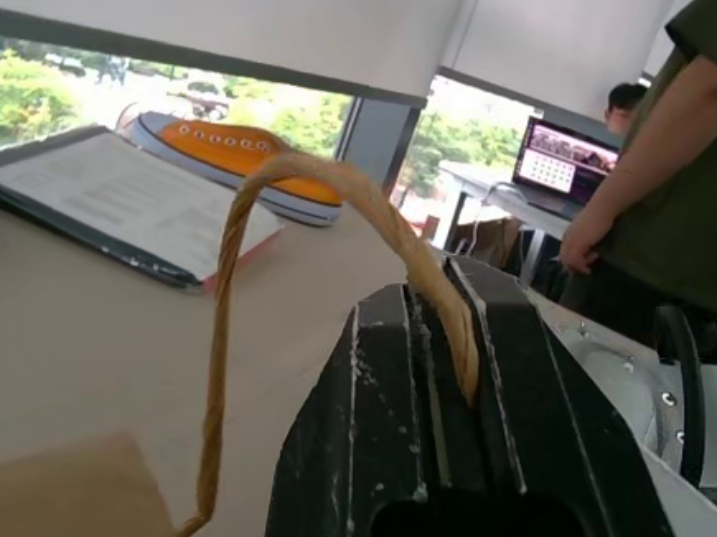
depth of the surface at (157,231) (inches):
21
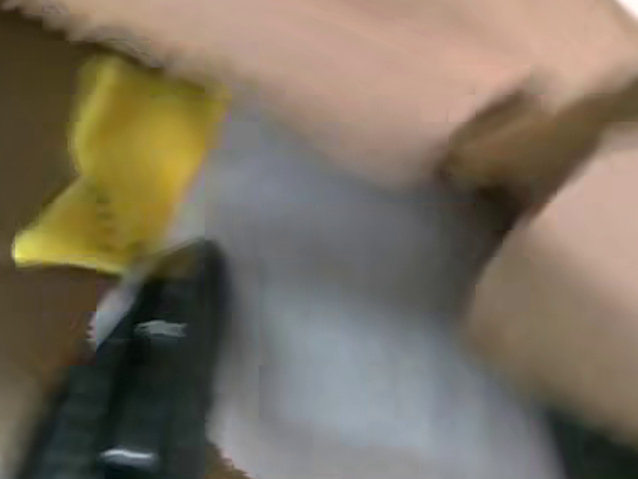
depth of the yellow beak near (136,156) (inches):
4
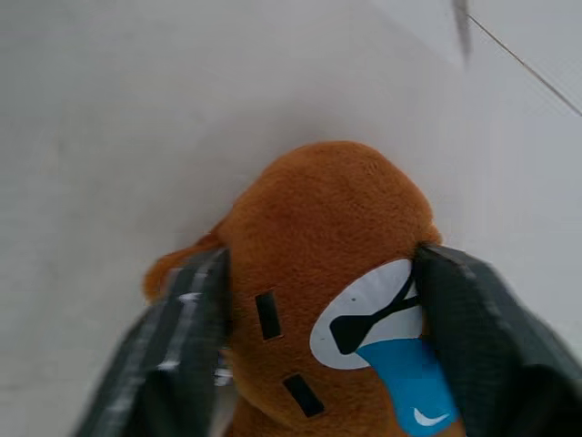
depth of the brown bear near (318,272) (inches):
4
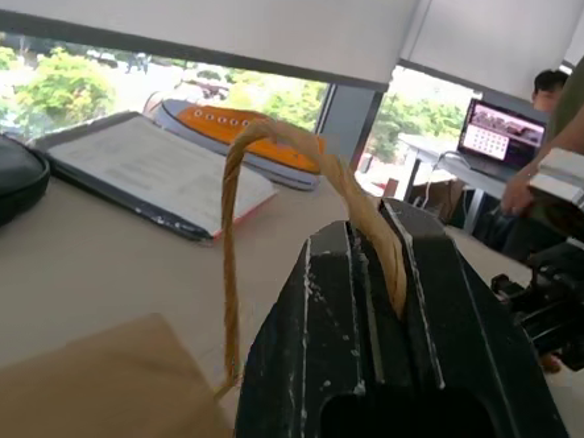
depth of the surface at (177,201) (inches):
21
